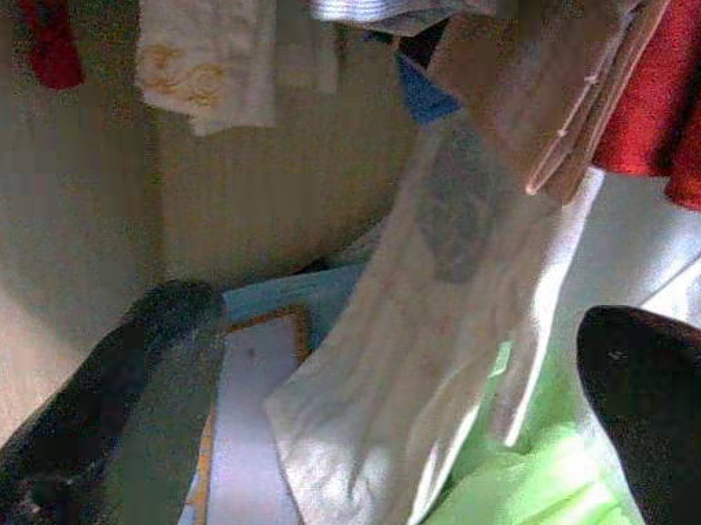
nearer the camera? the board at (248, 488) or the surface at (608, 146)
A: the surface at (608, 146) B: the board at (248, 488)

A

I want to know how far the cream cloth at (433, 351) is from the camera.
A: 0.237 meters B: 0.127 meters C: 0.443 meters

C

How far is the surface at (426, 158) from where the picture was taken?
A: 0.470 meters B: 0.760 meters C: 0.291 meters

A

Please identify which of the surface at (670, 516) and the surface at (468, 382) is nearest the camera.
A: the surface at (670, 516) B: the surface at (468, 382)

A

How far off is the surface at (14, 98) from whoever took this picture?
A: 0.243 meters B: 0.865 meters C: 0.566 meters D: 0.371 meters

D

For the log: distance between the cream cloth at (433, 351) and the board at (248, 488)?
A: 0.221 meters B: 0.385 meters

A

